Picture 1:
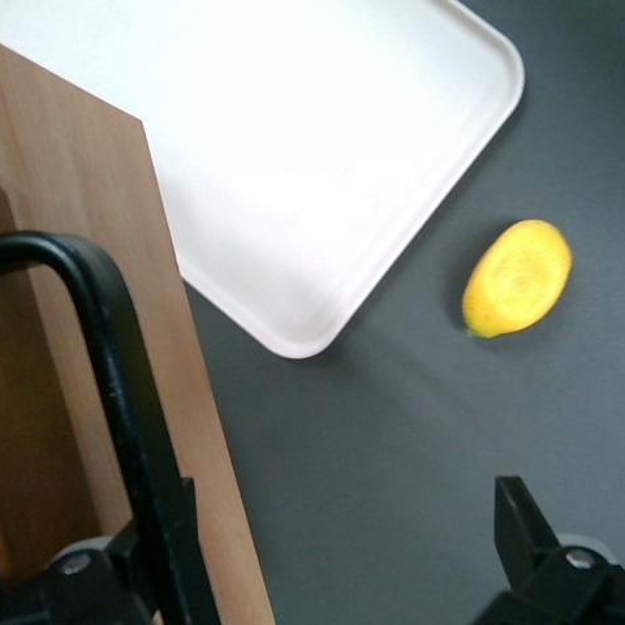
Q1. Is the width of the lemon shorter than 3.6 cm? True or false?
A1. False.

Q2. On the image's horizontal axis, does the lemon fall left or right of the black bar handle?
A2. right

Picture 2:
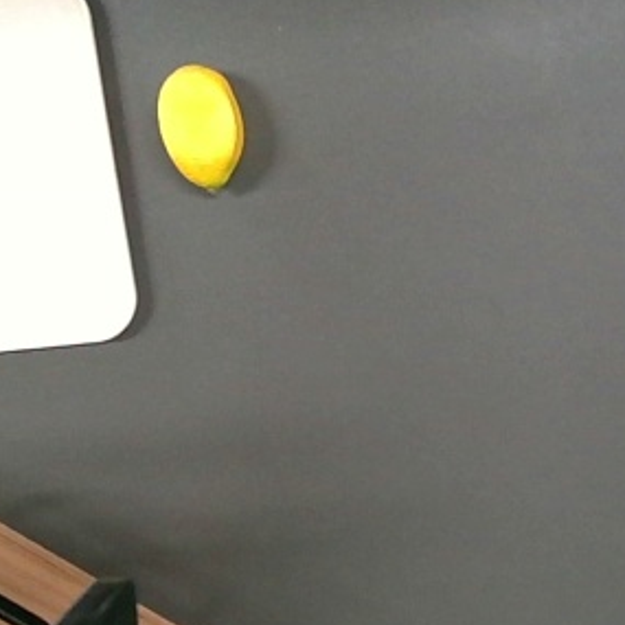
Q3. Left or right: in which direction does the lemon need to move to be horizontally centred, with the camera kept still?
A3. right

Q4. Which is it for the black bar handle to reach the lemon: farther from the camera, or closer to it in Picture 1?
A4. farther

